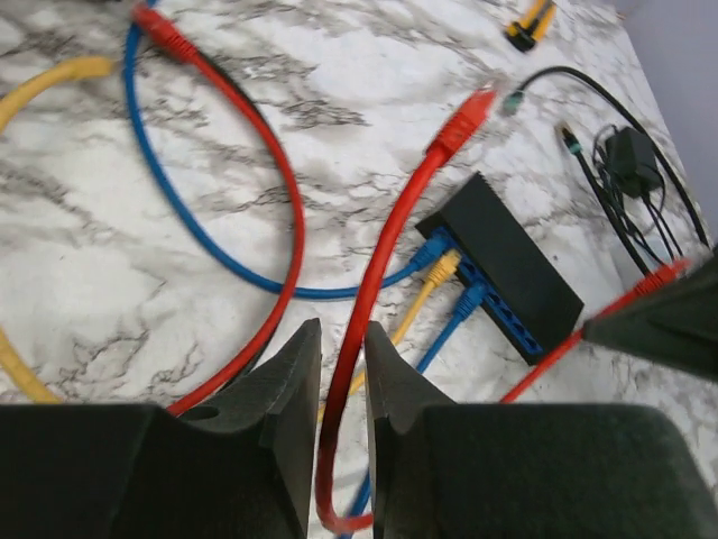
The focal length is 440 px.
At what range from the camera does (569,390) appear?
1.152 ft

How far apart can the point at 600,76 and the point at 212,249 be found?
59.6 cm

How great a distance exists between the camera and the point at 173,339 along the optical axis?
0.710 feet

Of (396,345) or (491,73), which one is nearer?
(396,345)

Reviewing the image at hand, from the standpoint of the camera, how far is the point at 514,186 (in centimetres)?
40.5

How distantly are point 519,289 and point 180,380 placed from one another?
234 mm

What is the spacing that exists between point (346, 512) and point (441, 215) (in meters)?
0.19

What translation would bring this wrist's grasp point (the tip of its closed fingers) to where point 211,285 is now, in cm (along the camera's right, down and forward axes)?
(-7.4, -1.3, 8.5)

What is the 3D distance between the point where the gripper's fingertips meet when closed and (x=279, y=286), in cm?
10.8

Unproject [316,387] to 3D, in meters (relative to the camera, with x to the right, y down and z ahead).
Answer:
(-0.013, 0.031, 0.120)

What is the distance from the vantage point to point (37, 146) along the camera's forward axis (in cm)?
21.4

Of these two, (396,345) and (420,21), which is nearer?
(396,345)

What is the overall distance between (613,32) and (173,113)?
2.335 ft

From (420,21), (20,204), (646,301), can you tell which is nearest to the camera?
(20,204)

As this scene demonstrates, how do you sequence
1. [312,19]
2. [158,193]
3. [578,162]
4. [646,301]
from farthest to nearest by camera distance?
1. [578,162]
2. [312,19]
3. [646,301]
4. [158,193]

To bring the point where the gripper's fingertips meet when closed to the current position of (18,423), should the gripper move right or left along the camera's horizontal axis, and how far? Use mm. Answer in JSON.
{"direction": "left", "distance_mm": 20}

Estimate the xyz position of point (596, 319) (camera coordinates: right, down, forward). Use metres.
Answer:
(0.143, 0.027, 0.267)

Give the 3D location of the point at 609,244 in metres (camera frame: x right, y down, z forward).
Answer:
(0.258, -0.032, 0.457)

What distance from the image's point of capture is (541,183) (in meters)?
0.43

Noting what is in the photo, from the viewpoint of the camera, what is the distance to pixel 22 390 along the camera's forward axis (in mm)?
151

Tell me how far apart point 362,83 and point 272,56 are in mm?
75

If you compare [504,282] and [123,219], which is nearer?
[123,219]

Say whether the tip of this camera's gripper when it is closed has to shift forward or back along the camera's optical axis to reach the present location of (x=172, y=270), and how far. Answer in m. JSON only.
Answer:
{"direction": "forward", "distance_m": 0.078}

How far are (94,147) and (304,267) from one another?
128 millimetres

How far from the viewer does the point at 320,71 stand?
0.33 meters

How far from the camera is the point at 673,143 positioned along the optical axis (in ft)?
2.17

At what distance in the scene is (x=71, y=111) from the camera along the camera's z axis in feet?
0.74
